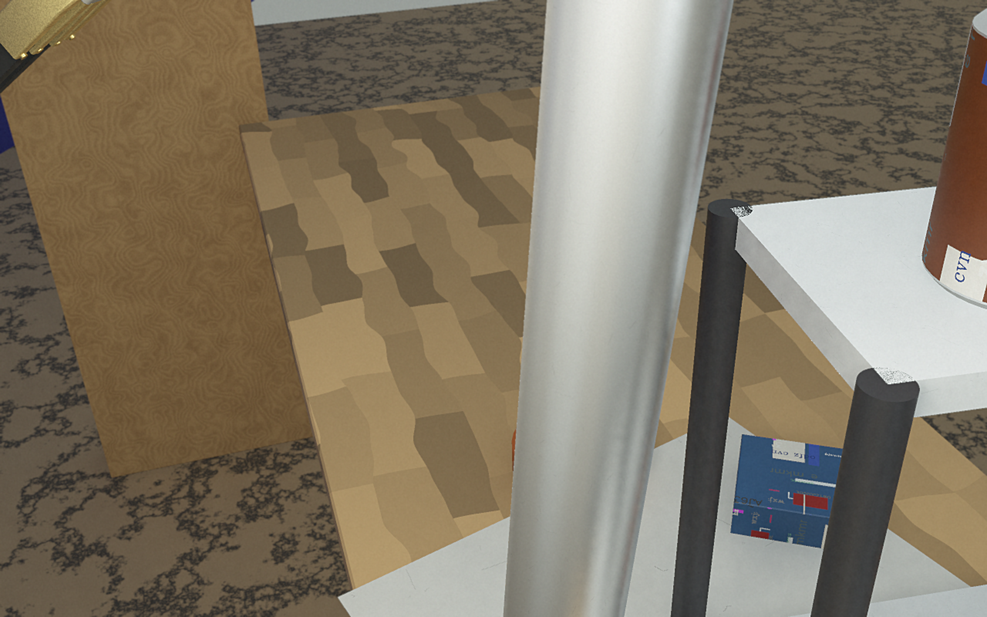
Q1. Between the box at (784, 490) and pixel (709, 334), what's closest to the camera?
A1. Pixel (709, 334)

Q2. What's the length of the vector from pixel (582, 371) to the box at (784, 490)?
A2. Roughly 495 mm

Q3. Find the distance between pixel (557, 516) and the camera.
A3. Roughly 336 mm

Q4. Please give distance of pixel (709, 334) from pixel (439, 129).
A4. Roughly 1028 mm

